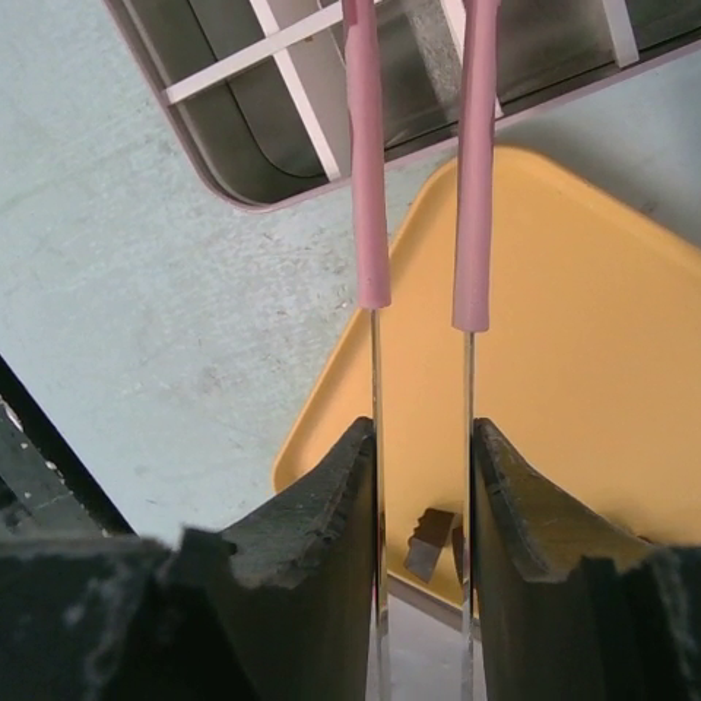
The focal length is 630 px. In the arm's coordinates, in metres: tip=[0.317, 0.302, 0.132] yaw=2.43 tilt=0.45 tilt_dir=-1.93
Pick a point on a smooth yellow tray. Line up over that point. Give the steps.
Smooth yellow tray: pixel (697, 409)
Spot straight below the gripper: (475, 260)
Offset right in the picture ≈ 0.098 m
Offset up in the picture ≈ -0.065 m
Picture right, in the arm's axes = (cos(yaw), sin(yaw)) = (cos(2.43), sin(2.43)) = (-0.757, 0.653)
Picture up, in the arm's axes = (-sin(yaw), cos(yaw)) = (-0.653, -0.757)
Move = offset right × picture right + offset up × picture up = 0.098 × (-0.757, 0.653) + (-0.065) × (-0.653, -0.757) = (-0.032, 0.113) m
Goal = tip + move = (0.317, 0.302) + (-0.032, 0.113) = (0.285, 0.415) m
Length of the move = √((-0.032)² + 0.113²) = 0.117 m
Lined up before the move (within 0.02 m)? 0.117 ≥ 0.02, so no
